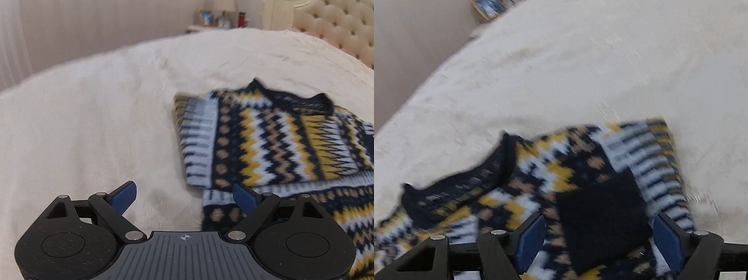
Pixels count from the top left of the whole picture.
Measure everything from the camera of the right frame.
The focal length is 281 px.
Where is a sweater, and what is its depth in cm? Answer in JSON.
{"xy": [580, 172], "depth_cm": 23.3}
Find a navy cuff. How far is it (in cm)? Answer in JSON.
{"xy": [604, 216], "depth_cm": 20.1}
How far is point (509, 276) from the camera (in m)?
0.068
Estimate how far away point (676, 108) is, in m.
0.261
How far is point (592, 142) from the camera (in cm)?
25.0
